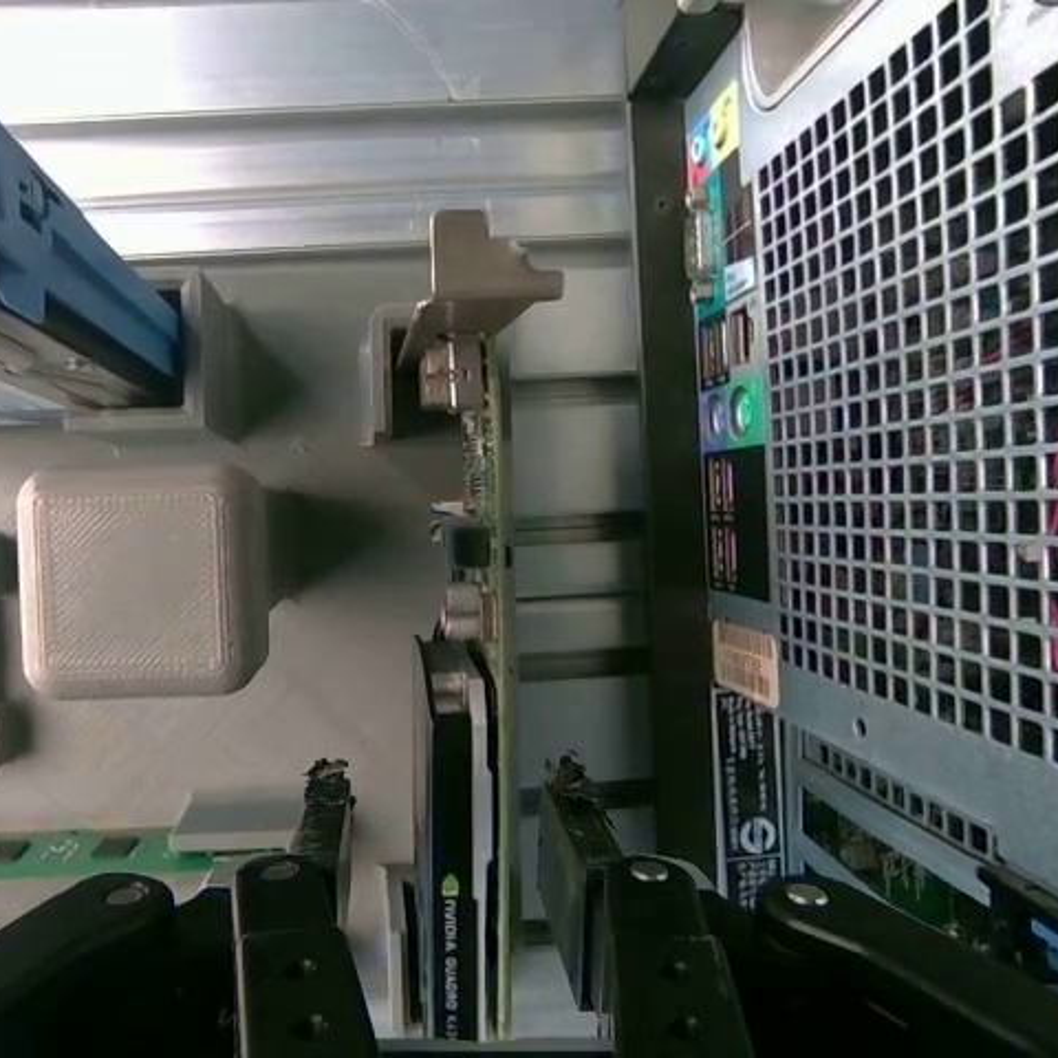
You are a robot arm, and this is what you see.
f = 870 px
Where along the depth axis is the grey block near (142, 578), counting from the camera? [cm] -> about 10.5 cm
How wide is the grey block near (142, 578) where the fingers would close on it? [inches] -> about 1.2 in
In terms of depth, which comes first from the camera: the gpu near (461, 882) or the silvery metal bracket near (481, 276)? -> the silvery metal bracket
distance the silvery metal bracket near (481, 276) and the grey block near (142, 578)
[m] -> about 0.063 m
